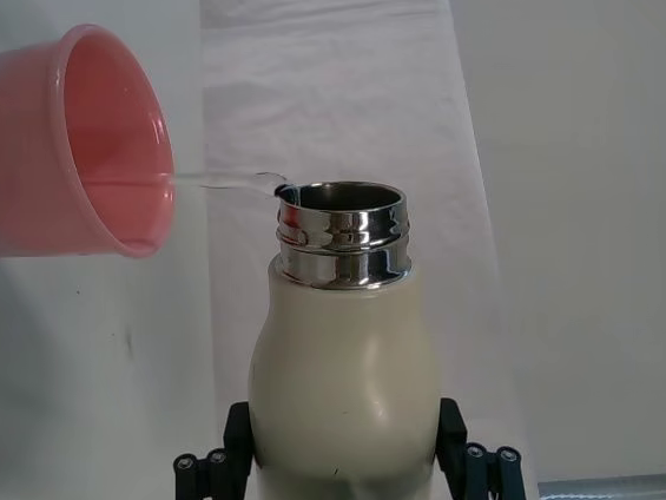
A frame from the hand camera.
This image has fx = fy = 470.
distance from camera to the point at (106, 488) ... 24.1 cm
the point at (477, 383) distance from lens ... 48.0 cm
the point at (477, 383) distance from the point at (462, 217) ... 18.2 cm
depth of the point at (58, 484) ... 20.6 cm
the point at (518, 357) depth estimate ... 73.6 cm
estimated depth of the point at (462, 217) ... 52.7 cm
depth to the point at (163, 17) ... 41.9 cm
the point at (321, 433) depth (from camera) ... 14.5 cm
